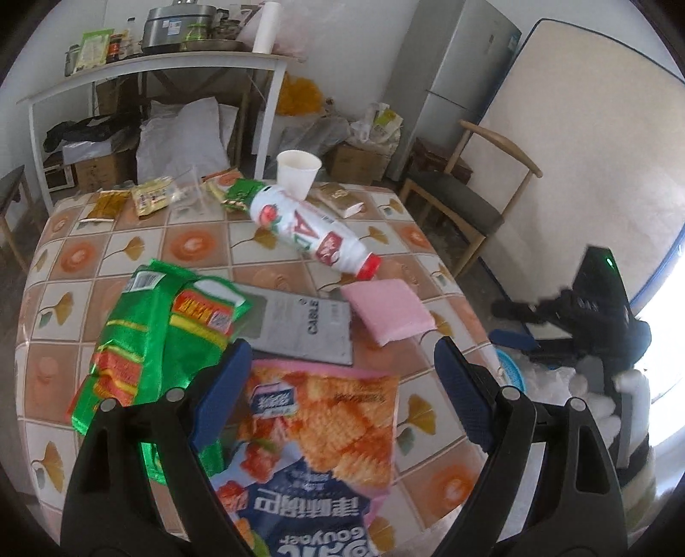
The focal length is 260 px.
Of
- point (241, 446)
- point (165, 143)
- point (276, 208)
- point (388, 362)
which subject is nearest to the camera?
point (241, 446)

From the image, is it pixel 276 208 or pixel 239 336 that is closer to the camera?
pixel 239 336

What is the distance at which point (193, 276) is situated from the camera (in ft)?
0.73

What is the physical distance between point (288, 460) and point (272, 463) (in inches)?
0.60

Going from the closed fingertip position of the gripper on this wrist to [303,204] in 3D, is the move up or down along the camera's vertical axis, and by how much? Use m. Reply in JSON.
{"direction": "up", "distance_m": 0.128}

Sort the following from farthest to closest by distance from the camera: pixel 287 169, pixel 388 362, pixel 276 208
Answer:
pixel 287 169, pixel 276 208, pixel 388 362

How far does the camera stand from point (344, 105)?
1836mm

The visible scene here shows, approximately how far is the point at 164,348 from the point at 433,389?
0.28 metres

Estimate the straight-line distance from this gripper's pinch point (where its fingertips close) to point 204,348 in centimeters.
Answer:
11.4

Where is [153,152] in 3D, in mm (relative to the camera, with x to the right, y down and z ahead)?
(-906, -576, 914)

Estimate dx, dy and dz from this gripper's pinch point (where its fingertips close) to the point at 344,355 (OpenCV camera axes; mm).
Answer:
(1, 45, 116)

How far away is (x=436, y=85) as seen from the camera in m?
1.30

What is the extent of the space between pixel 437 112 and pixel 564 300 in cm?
177.8

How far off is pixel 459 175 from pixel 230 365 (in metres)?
1.50

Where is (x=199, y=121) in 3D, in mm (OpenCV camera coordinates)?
(-735, -776, 1031)

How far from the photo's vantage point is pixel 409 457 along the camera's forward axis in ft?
0.68

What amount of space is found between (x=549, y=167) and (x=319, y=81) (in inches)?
66.54

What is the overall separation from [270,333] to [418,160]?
140.4 centimetres

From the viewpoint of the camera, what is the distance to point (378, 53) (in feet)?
5.03

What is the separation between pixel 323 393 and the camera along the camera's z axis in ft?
0.65

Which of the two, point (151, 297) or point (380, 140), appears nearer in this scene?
point (151, 297)

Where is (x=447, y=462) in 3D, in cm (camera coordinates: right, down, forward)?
(10.8, 19.9, 20.7)

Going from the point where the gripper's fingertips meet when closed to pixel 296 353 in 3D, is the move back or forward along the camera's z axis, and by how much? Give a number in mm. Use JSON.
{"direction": "forward", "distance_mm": 101}

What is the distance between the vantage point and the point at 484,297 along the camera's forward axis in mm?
1243

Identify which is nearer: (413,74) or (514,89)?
(514,89)

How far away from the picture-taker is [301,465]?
168 millimetres

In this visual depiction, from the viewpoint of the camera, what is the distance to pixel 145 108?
90.5 centimetres
